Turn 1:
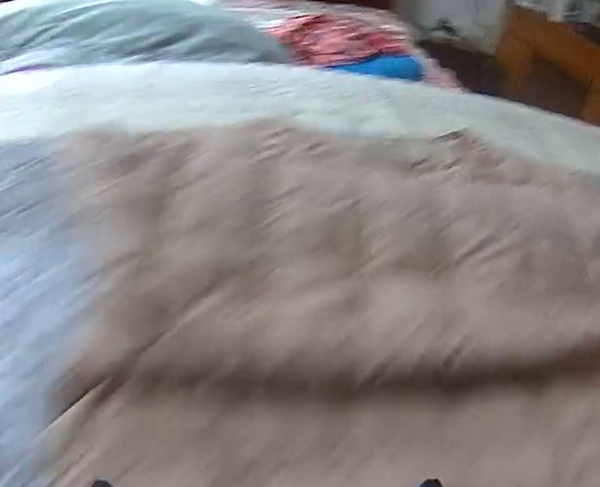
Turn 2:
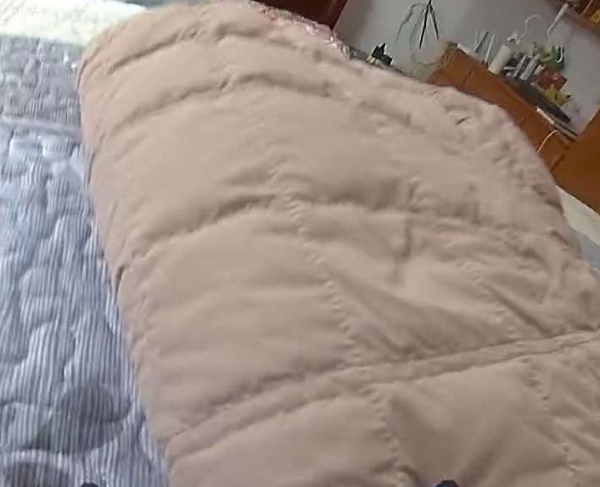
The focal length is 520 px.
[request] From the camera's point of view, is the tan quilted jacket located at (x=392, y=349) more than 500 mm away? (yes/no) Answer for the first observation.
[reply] no
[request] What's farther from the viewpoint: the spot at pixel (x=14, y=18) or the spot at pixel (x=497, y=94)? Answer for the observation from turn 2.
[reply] the spot at pixel (x=497, y=94)
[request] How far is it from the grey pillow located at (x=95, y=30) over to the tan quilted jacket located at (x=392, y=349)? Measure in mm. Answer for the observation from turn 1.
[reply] 776 mm
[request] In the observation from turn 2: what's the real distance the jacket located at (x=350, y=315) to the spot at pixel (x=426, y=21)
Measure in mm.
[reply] 3077 mm
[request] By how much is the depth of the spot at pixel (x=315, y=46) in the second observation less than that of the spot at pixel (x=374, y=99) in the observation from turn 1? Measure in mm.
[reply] 322 mm
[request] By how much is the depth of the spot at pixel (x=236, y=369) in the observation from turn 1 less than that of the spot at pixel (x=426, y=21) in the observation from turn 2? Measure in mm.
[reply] 2580 mm
